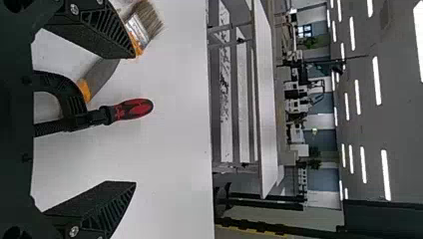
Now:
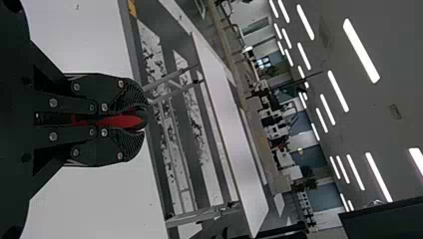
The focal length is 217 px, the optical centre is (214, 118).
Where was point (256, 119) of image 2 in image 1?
[280, 89]
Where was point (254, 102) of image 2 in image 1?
[284, 71]
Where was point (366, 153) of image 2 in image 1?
[382, 150]
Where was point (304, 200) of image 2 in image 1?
[303, 177]
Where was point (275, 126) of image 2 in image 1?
[297, 101]
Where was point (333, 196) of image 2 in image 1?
[332, 181]
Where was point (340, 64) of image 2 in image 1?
[391, 51]
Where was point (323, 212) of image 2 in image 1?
[317, 192]
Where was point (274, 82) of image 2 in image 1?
[309, 54]
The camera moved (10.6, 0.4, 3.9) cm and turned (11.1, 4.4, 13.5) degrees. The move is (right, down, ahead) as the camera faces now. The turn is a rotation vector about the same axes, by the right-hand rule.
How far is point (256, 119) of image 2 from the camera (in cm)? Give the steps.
Match in image 1: (280, 89)
Lens distortion: small
Corrected for the turn = (280, 89) rotated by (-11.1, -4.4, -13.5) degrees = (258, 119)
Disparity in x = 258 - 256 = 2 px, too small to triangulate
Depth ≈ 799.5 cm
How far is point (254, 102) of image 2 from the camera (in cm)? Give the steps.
Match in image 1: (284, 71)
Lens distortion: small
Corrected for the turn = (284, 71) rotated by (-11.1, -4.4, -13.5) degrees = (257, 102)
Disparity in x = 257 - 254 = 3 px, too small to triangulate
Depth ≈ 696.5 cm
